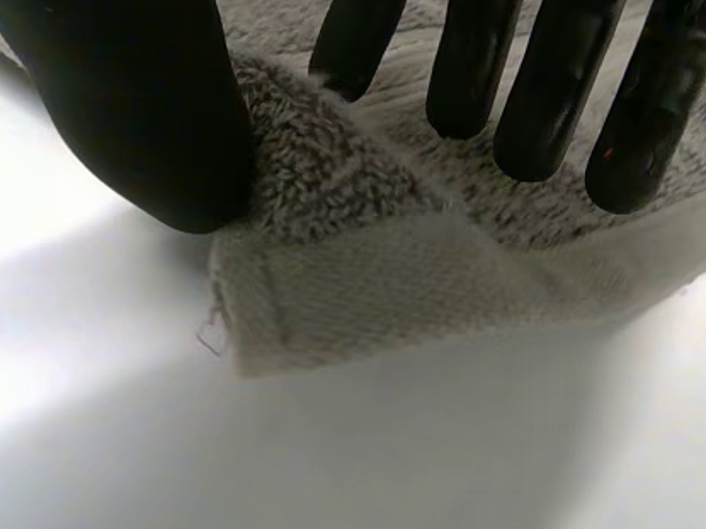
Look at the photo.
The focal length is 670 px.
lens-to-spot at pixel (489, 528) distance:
96 mm
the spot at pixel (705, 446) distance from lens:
115 mm
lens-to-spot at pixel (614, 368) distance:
122 mm
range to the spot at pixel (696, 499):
107 mm
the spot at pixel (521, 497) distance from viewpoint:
100 mm
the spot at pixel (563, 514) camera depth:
100 mm
